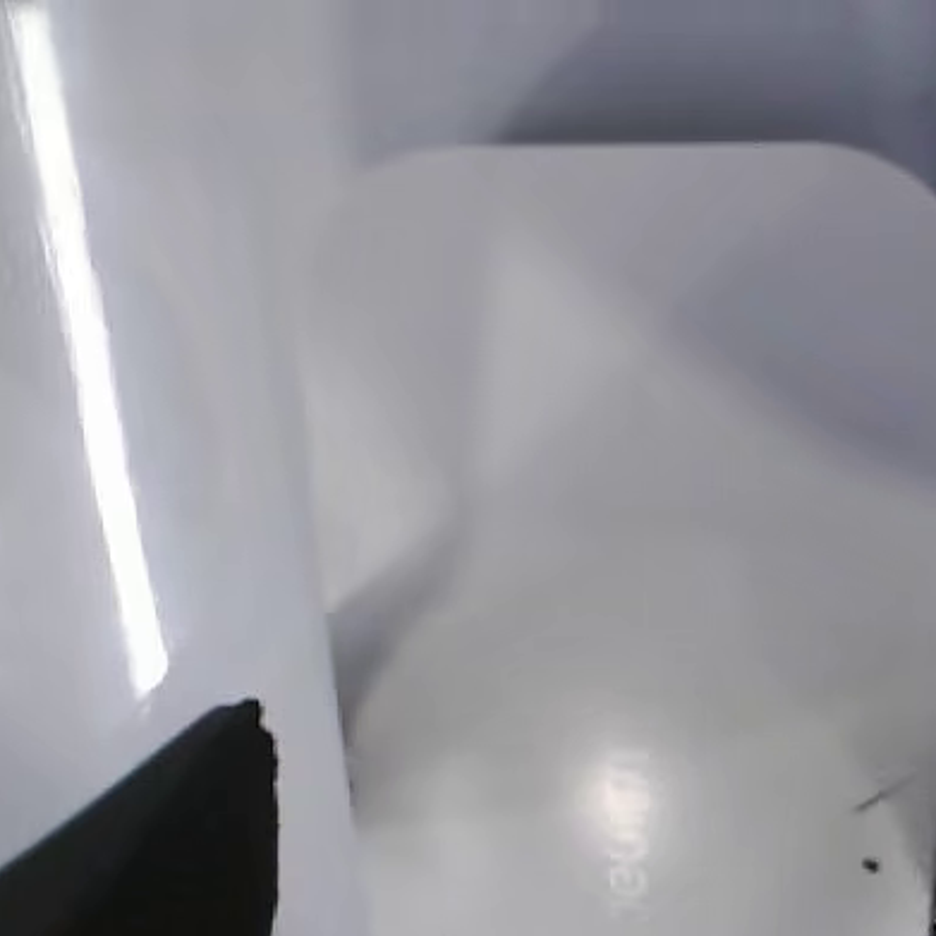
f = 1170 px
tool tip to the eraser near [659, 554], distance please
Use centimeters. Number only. 2.8
